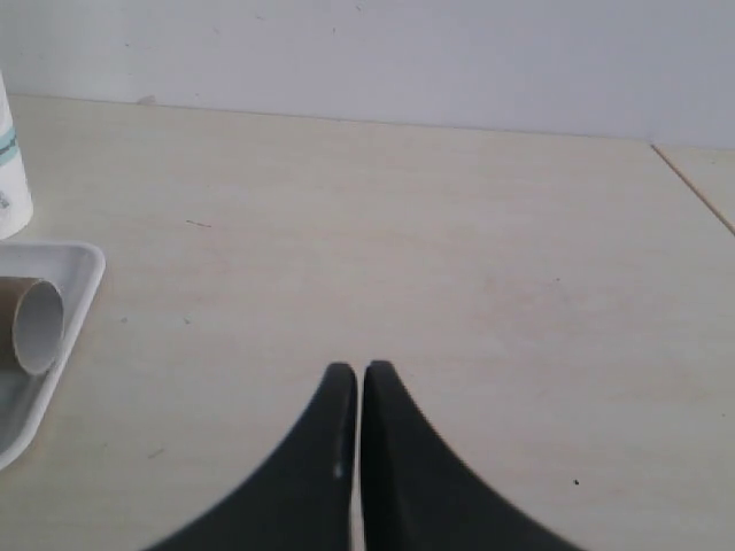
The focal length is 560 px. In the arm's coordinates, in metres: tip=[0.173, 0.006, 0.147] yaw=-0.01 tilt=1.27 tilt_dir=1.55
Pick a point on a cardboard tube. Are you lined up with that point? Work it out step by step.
Cardboard tube: pixel (31, 304)
Spot straight below the gripper: below the picture
Gap right in the picture: about -0.166 m
Gap up in the picture: about 0.146 m
Picture right, in the arm's axes = (cos(yaw), sin(yaw)) = (cos(-0.01), sin(-0.01)) = (1.000, -0.010)
Picture up, in the arm's axes = (-sin(yaw), cos(yaw)) = (0.010, 1.000)
Move = gap right * picture right + gap up * picture up = -0.166 * (1.000, -0.010) + 0.146 * (0.010, 1.000) = (-0.165, 0.148) m
Goal = tip + move = (0.173, 0.006) + (-0.165, 0.148) = (0.008, 0.154) m
Length of the move = sqrt((-0.165)^2 + 0.148^2) = 0.222 m
Lined up (within 0.02 m)? 0.222 >= 0.02, so no
